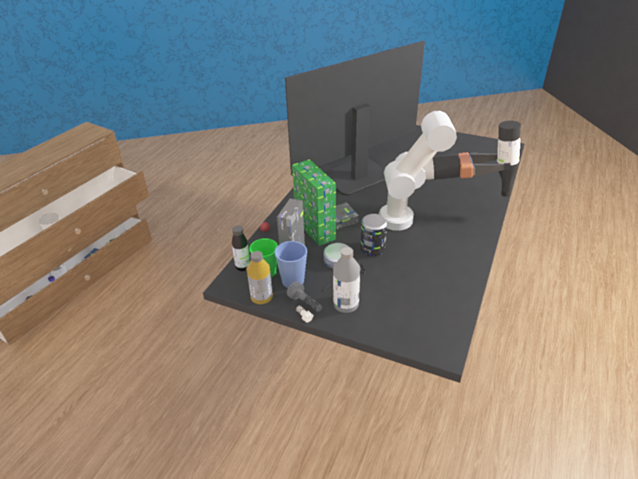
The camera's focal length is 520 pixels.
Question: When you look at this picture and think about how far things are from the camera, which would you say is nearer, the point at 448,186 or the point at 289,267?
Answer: the point at 289,267

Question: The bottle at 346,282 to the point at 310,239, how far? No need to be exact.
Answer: 0.3 meters

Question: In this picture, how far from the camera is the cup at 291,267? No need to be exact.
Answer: 1.4 meters

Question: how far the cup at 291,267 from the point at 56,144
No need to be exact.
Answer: 1.6 meters

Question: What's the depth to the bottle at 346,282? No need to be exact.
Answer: 1.3 meters

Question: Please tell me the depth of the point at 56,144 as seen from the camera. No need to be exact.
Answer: 2.4 meters

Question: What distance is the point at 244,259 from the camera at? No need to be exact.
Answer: 1.5 meters

